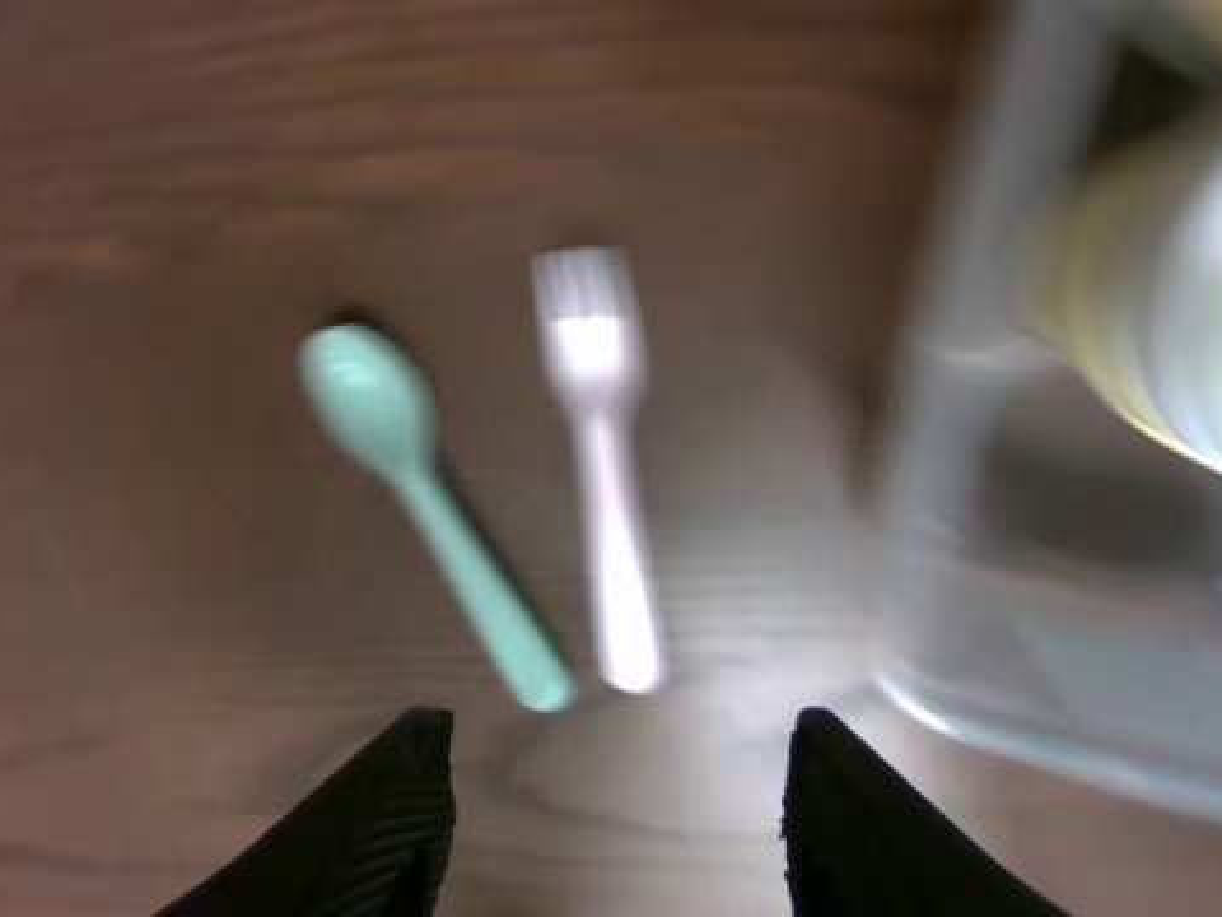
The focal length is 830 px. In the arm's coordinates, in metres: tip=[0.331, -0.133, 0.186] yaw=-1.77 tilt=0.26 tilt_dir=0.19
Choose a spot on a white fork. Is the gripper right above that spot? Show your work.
White fork: pixel (584, 281)
Spot straight below the gripper: (657, 436)
Error right in the picture ≈ -0.025 m
Error up in the picture ≈ 0.052 m
Picture right, in the arm's axes = (cos(yaw), sin(yaw)) = (cos(-1.77), sin(-1.77)) = (-0.198, -0.980)
Picture up, in the arm's axes = (-sin(yaw), cos(yaw)) = (0.980, -0.198)
Move = error right × picture right + error up × picture up = -0.025 × (-0.198, -0.980) + 0.052 × (0.980, -0.198) = (0.056, 0.014) m
Target = tip + move = (0.331, -0.133) + (0.056, 0.014) = (0.387, -0.119) m
Length of the move = √(0.056² + 0.014²) = 0.058 m
Lined up (within 0.02 m)? 0.058 ≥ 0.02, so no
